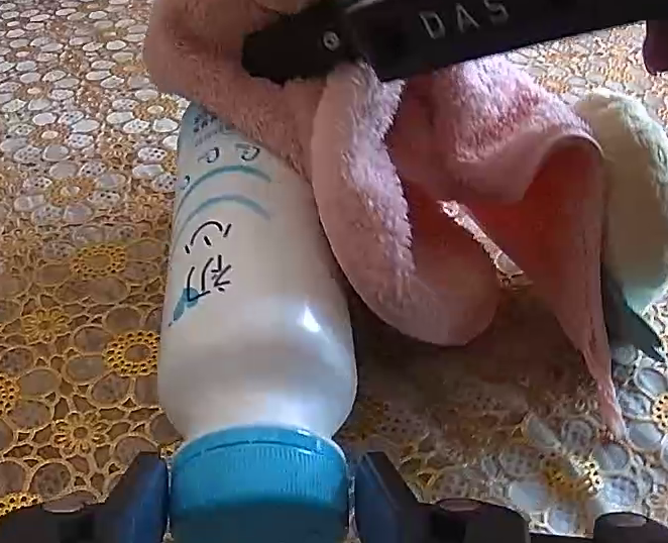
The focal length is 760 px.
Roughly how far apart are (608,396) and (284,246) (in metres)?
0.116

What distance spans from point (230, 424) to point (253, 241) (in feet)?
0.168

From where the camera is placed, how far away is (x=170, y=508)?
0.129 metres

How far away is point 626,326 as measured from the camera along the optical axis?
23.1 cm

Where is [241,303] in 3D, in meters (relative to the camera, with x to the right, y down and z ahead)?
(-0.019, 0.007, 0.157)

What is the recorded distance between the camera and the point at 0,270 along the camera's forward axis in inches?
9.95

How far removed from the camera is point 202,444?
13.3 centimetres

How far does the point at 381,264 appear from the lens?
0.192 metres

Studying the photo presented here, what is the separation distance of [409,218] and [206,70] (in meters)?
0.074

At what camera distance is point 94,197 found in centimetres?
28.6

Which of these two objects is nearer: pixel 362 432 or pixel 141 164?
pixel 362 432

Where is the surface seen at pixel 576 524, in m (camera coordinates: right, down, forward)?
(0.070, 0.071, 0.198)

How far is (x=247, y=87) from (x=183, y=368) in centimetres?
9.5

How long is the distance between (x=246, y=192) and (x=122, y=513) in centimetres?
10.6

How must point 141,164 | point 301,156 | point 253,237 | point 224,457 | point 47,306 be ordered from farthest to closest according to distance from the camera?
point 141,164
point 47,306
point 301,156
point 253,237
point 224,457

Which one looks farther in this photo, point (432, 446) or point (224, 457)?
point (432, 446)

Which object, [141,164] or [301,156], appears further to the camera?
[141,164]

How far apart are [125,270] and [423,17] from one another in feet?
0.485

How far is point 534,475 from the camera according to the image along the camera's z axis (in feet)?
0.686

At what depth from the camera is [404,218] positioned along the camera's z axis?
0.649 ft

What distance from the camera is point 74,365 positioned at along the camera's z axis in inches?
8.85

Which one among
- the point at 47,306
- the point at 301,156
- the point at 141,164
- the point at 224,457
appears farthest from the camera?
the point at 141,164

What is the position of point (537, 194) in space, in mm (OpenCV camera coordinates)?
(59, -22, 212)
